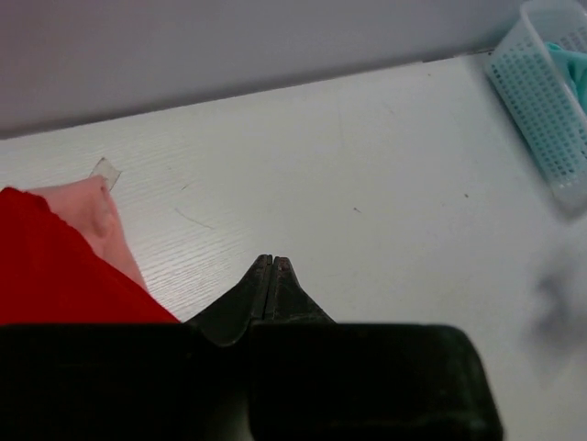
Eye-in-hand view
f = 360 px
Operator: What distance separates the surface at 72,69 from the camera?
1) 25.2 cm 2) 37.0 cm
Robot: 1
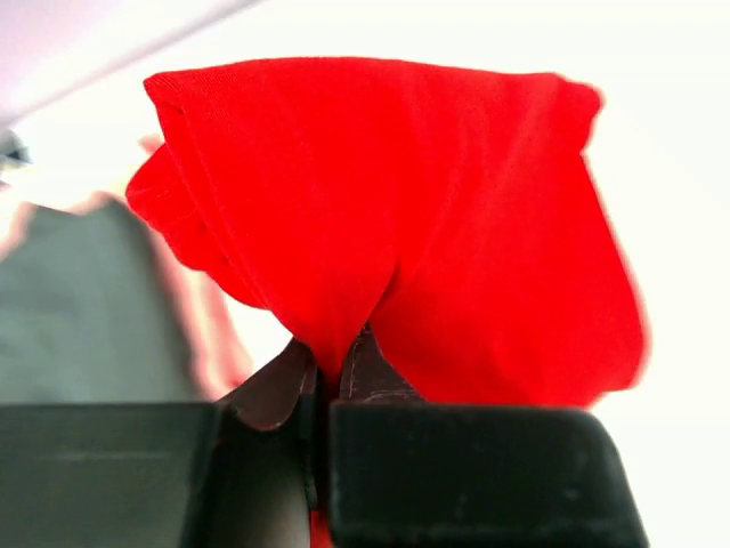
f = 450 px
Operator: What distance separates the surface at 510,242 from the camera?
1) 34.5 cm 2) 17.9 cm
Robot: 2
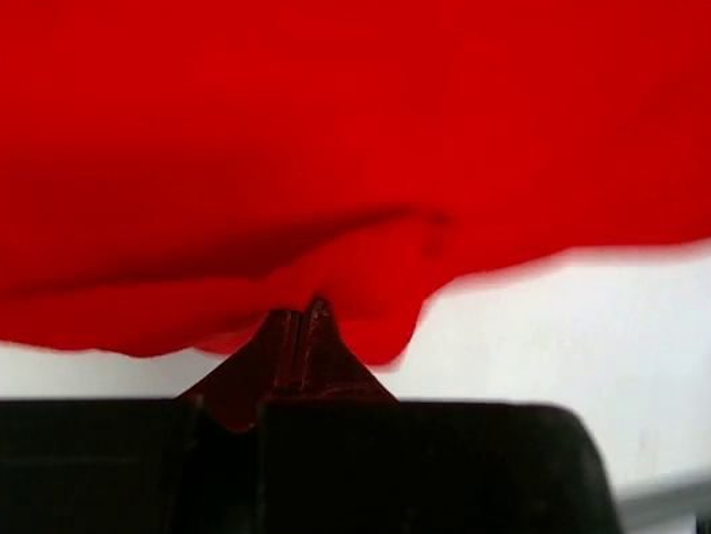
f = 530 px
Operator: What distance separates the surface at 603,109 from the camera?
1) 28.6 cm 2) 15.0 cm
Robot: 1
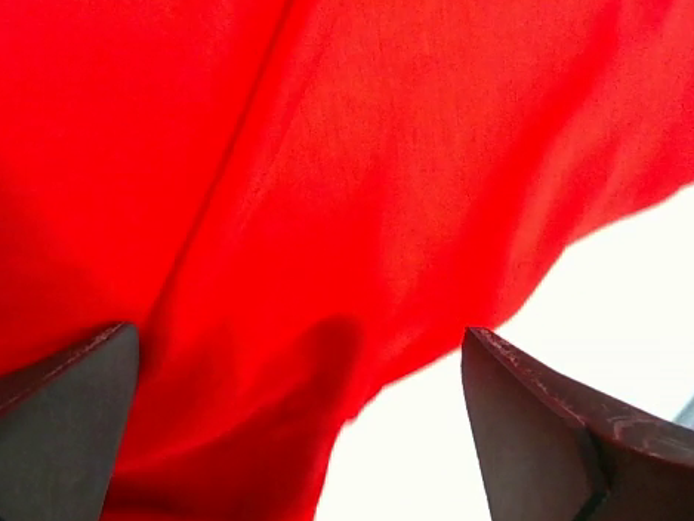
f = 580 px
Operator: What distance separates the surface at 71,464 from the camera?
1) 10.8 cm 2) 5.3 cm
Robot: 1
